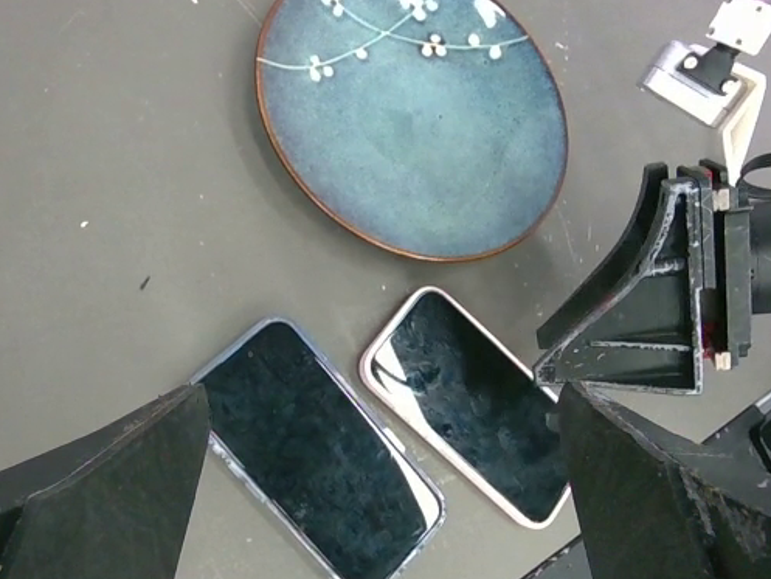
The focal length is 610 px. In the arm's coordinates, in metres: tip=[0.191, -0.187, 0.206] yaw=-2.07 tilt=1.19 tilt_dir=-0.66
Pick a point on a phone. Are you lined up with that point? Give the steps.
Phone: at (292, 429)
Going straight down, the gripper lands at: (261, 452)
Offset right in the picture ≈ 0.016 m
Offset up in the picture ≈ 0.013 m
Picture right, in the arm's axes = (cos(yaw), sin(yaw)) = (cos(-2.07), sin(-2.07)) = (-0.479, -0.878)
Picture up, in the arm's axes = (-sin(yaw), cos(yaw)) = (0.878, -0.479)
Move = offset right × picture right + offset up × picture up = 0.016 × (-0.479, -0.878) + 0.013 × (0.878, -0.479) = (0.004, -0.020) m
Target = tip + move = (0.191, -0.187) + (0.004, -0.020) = (0.195, -0.207) m
Length of the move = √(0.004² + (-0.020)²) = 0.02040 m
Lined up (within 0.02 m)? 0.02040 ≥ 0.02, so no
